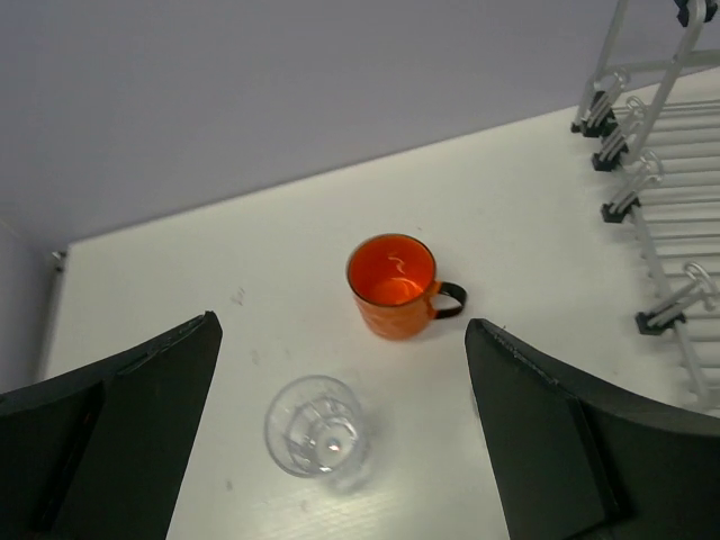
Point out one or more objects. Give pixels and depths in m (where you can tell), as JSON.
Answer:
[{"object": "orange mug", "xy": [390, 281], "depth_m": 0.512}, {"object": "clear tumbler", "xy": [318, 425]}]

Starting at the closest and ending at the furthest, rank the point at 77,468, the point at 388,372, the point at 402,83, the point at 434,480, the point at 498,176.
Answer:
the point at 77,468 → the point at 434,480 → the point at 388,372 → the point at 402,83 → the point at 498,176

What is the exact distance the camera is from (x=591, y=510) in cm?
7.1

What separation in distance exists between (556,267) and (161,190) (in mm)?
523

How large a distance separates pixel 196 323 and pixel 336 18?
1.473 ft

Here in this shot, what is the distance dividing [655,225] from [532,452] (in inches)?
21.32

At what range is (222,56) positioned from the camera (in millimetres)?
479

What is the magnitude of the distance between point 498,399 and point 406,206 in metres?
0.49

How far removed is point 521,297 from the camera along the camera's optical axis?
49.8 centimetres

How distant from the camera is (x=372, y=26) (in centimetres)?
49.0

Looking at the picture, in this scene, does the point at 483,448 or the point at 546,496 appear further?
the point at 483,448

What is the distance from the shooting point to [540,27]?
53.7 centimetres

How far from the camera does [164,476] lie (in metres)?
0.11

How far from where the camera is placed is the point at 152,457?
103 mm

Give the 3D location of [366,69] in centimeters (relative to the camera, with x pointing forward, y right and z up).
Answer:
(53.1, 0.9, 24.6)

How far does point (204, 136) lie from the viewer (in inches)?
21.82

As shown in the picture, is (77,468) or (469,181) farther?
(469,181)

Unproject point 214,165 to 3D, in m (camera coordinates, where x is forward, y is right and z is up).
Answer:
(0.593, -0.195, 0.144)
